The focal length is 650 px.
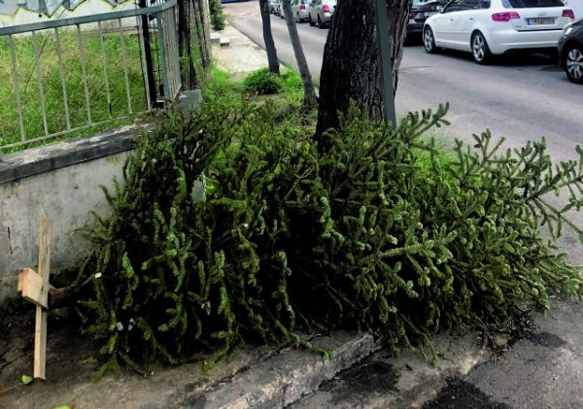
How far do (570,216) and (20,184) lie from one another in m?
4.29

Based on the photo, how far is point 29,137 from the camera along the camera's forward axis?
4422 mm

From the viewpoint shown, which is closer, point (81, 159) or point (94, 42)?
point (81, 159)

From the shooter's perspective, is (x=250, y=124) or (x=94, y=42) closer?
(x=250, y=124)

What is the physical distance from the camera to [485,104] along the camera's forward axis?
981cm

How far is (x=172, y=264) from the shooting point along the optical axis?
3.00m

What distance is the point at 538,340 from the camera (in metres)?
3.60

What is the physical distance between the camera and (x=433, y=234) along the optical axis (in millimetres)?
3412

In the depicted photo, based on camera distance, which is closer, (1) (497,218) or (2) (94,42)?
(1) (497,218)

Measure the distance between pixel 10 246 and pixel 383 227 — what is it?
6.65 ft

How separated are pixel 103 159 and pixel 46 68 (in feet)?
6.32

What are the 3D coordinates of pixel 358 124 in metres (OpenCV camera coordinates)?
(0.39, -0.46, 3.76)

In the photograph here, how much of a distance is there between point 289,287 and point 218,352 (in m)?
0.56

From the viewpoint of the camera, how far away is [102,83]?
16.7ft

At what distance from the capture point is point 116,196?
142 inches

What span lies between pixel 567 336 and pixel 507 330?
0.34 meters

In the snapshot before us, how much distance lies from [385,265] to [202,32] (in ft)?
25.8

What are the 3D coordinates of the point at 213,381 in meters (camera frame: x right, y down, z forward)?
(-0.36, 0.82, 3.02)

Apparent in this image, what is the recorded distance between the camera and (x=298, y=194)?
3.40 metres

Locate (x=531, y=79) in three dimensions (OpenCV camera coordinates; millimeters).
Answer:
(4365, -2284, 11844)

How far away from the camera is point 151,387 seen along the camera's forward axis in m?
2.98
